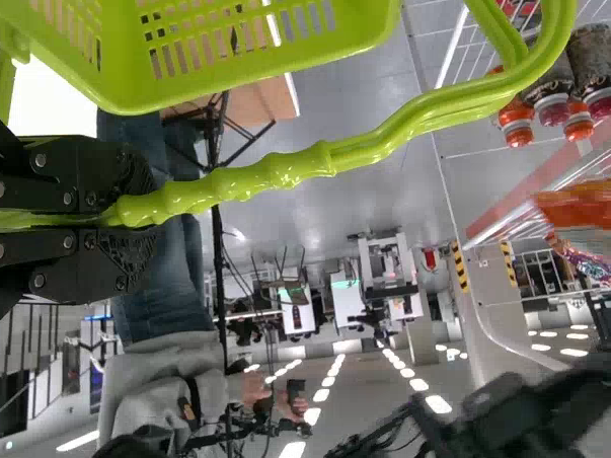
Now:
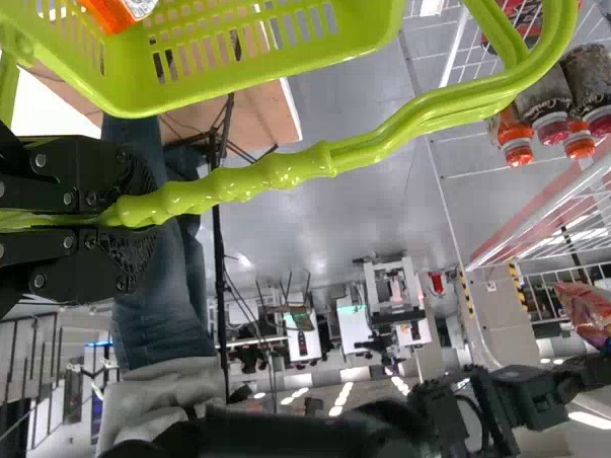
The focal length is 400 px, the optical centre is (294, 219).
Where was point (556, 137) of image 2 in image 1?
[556, 118]
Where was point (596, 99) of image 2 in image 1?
[597, 81]
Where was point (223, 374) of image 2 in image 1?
[222, 347]
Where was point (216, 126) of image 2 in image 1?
[213, 101]
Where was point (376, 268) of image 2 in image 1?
[370, 243]
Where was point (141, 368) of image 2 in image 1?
[143, 341]
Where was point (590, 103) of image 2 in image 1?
[591, 85]
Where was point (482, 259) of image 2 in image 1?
[479, 239]
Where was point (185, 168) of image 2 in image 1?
[183, 145]
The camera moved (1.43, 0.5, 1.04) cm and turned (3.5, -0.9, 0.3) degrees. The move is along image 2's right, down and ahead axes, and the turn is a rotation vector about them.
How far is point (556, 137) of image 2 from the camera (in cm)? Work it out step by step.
Match in image 1: (556, 118)
Lens distortion: small
Without the rotation = (556, 118) rotated by (-3.5, 0.9, -0.3) degrees = (561, 141)
Parallax in x = 561 - 556 = 5 px, too small to triangulate
Depth ≈ 55.7 cm
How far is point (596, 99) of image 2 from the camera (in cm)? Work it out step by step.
Match in image 1: (597, 81)
Lens distortion: small
Without the rotation = (597, 81) rotated by (-3.5, 0.9, -0.3) degrees = (600, 105)
Parallax in y = 105 - 99 = 6 px, too small to triangulate
Depth ≈ 53.8 cm
